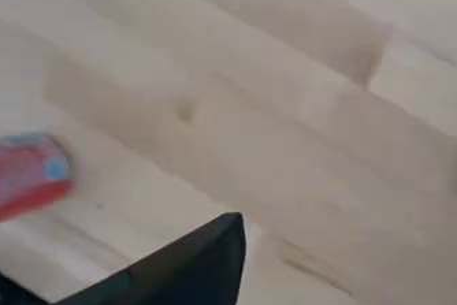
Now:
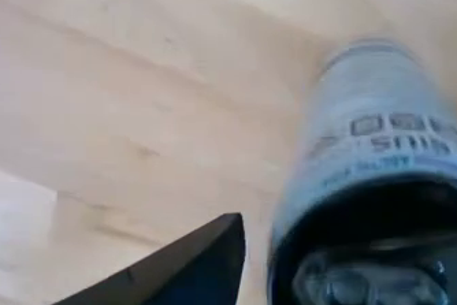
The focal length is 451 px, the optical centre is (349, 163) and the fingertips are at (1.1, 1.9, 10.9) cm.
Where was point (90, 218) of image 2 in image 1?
[282, 251]
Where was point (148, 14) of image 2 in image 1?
[356, 121]
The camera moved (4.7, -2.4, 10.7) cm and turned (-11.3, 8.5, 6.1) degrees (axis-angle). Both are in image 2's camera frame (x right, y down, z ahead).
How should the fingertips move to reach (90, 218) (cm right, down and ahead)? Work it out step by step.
In image 1: (282, 251)
Lens distortion: small
Without the rotation = (282, 251) rotated by (11.3, -8.5, -6.1) degrees = (219, 173)
Shift in x = 219 - 90 = 129 px
Pixels from centre = 219 - 349 = -130 px
Depth = (focal length * move right - pixels from centre * move ahead) / shift = (451 * 4.7 - (-130) * 10.7) / 129 = (2119.7 - (-1391)) / 129 = 3510.7 / 129 = 27.2 cm
Right of the camera = (x - centre x) * depth / focal length = (90 - 349) * 27.2 / 451 = -15.6 cm
Down from the camera = (y - centre y) * depth / focal length = (218 - 163) * 27.2 / 451 = 3.3 cm
Offset = (right, down, depth) - fingertips = (-15.6, 3.3, 27.2) - (1.1, 1.9, 10.9) = (-16.7, 1.4, 16.3) cm
Between the fingers? no
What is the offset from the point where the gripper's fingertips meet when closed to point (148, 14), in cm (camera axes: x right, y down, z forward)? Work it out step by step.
In image 1: (356, 121)
Lens distortion: small
Without the rotation = (356, 121) rotated by (11.3, -8.5, -6.1) degrees = (278, 31)
Shift in x = 278 - 148 = 130 px
Pixels from centre = 278 - 349 = -71 px
Depth = (focal length * move right - pixels from centre * move ahead) / shift = (451 * 4.7 - (-71) * 10.7) / 130 = (2119.7 - (-759.7)) / 130 = 2879.4 / 130 = 22.1 cm
Right of the camera = (x - centre x) * depth / focal length = (148 - 349) * 22.1 / 451 = -9.8 cm
Down from the camera = (y - centre y) * depth / focal length = (14 - 163) * 22.1 / 451 = -7.3 cm
Offset = (right, down, depth) - fingertips = (-9.8, -7.3, 22.1) - (1.1, 1.9, 10.9) = (-10.9, -9.2, 11.2) cm
Between the fingers? no
